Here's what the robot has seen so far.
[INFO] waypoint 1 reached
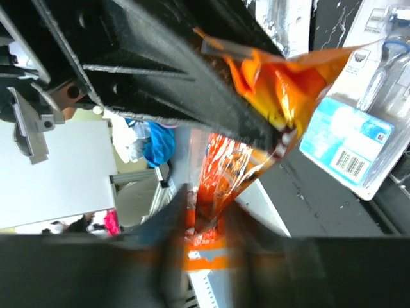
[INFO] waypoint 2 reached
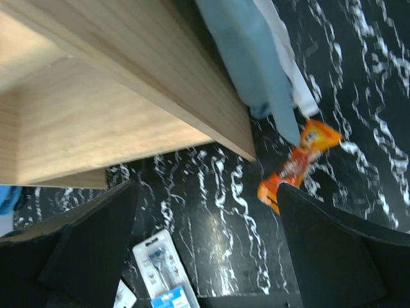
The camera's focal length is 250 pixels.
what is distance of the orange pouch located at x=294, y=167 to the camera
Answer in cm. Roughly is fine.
43 cm
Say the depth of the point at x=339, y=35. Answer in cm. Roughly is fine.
48 cm
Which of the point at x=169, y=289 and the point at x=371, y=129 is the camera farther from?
the point at x=169, y=289
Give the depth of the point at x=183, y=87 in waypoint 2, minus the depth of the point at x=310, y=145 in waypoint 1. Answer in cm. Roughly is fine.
-7 cm
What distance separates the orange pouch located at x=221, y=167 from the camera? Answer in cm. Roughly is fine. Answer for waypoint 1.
10 cm
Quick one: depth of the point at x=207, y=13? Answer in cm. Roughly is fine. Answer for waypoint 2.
21 cm
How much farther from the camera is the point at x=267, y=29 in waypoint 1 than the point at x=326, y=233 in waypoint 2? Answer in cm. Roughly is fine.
27 cm
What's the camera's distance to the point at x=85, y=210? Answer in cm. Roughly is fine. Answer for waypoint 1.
208 cm
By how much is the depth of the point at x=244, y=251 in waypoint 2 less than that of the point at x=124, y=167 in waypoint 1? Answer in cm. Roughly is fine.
205 cm
